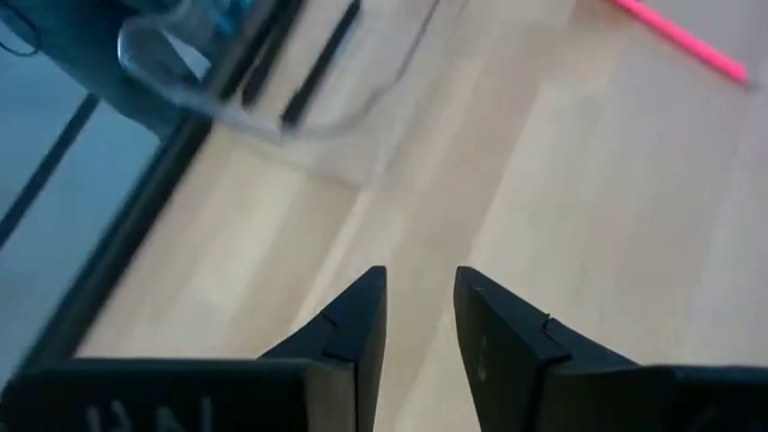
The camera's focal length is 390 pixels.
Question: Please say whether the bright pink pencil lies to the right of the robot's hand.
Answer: Yes.

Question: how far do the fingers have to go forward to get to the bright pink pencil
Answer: 21.1 cm.

